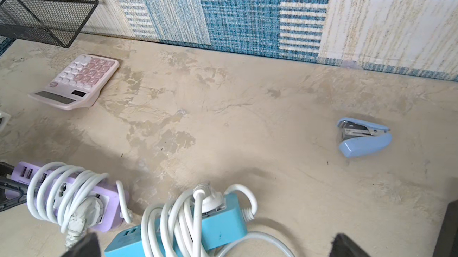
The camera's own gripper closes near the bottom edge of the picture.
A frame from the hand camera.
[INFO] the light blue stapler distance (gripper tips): 11.3 inches
